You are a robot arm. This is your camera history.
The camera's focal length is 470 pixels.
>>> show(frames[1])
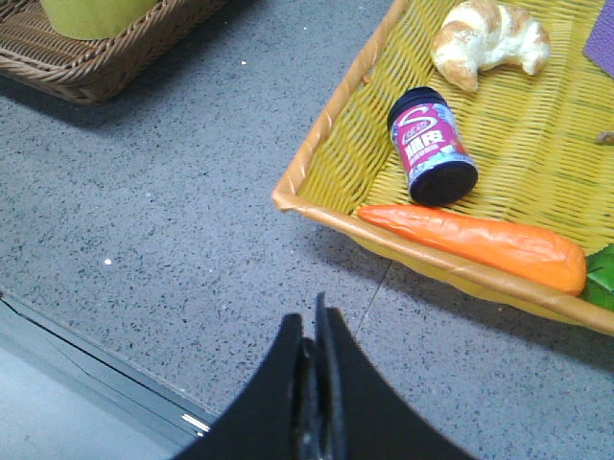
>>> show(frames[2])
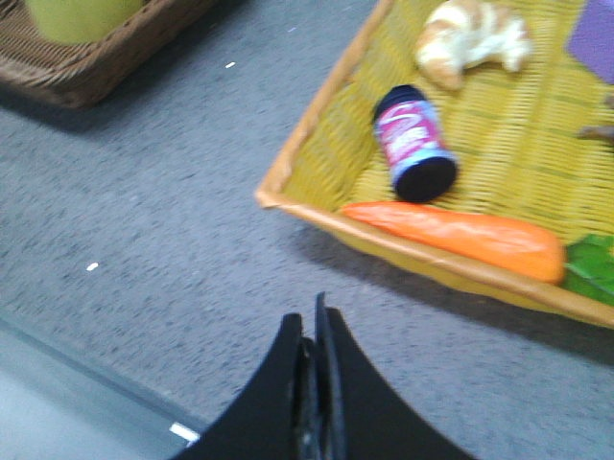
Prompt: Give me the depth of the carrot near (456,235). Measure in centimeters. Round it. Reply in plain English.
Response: From where the picture was taken, the carrot near (456,235) is about 30 cm away.

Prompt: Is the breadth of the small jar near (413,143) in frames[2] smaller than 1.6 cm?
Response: nope

